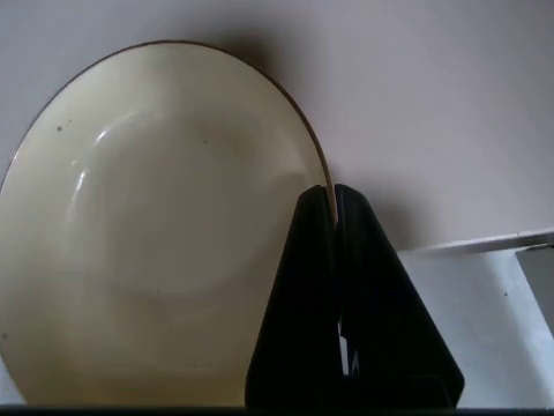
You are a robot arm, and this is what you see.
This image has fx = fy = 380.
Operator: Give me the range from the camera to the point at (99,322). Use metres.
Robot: 0.178 m
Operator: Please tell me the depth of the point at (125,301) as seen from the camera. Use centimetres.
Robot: 18.1 cm
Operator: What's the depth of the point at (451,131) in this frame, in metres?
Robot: 0.157 m
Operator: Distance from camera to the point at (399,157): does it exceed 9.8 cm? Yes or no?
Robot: Yes
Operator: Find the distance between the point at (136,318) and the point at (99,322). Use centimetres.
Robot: 1.6 cm
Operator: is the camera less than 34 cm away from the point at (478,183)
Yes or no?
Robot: Yes
